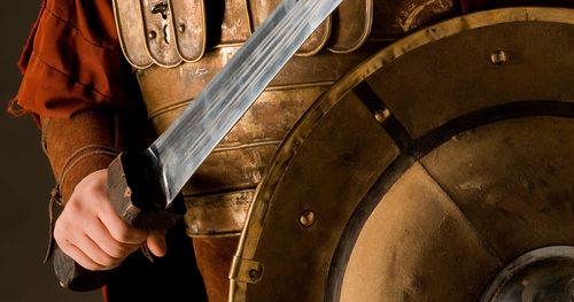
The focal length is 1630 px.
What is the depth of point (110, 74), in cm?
192.5
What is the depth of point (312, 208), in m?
1.608
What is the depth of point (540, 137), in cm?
157.0
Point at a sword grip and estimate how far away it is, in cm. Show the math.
Location: (129, 207)
Edges: (69, 288), (156, 165)
Size in pixels = sqrt((156 - 69)^2 + (288 - 165)^2) = 151 px
Actual size: about 15.5 cm
Distance from the camera = focal length * actual size / size in pixels = 1630 * 15.5 / 151 = 167.3 cm
